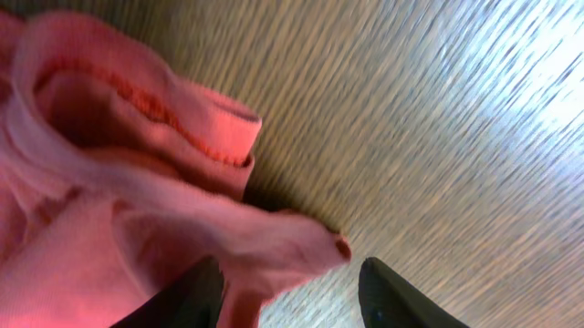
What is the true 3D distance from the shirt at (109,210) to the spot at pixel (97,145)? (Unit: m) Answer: Around 0.020 m.
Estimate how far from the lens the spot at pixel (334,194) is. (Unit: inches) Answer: Around 3.9 in.
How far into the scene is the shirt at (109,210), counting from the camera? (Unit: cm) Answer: Around 9.1 cm.
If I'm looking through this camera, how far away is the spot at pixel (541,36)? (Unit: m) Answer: Around 0.076 m.
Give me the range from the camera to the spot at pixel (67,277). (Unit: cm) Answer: Around 10.2 cm.
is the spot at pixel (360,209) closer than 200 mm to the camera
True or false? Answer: True.
